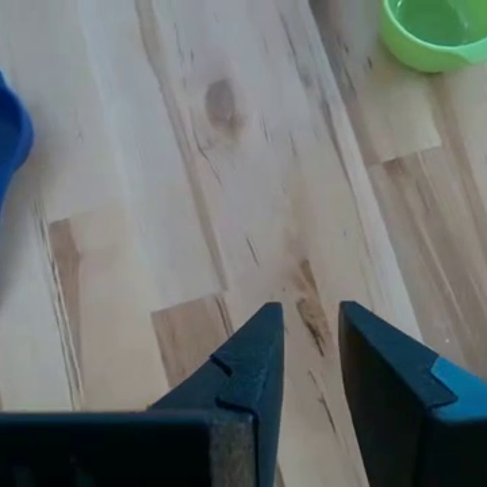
Query: The green cup, left of the hand or right of it?
Result: right
Query: If the end effector travels 430 millimetres straight along where it's pointed, does it stop short of the green cup? True or false?
Result: false
